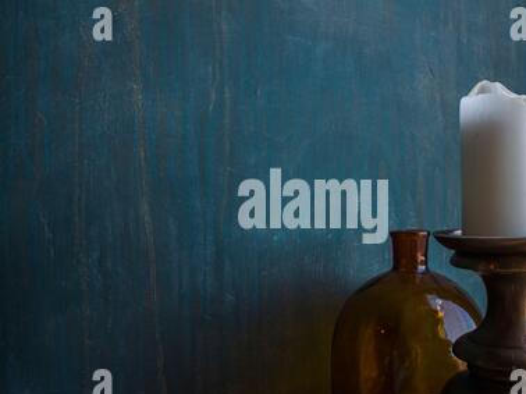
- the brass candle holder near (511, 329) depth estimate: 75.0 centimetres.
- the brown glass bottle near (400, 337) depth estimate: 88.4 centimetres.
- the glass bottle neck near (409, 249) depth estimate: 91.0 centimetres.
- the white candle near (501, 163) depth estimate: 75.1 centimetres.
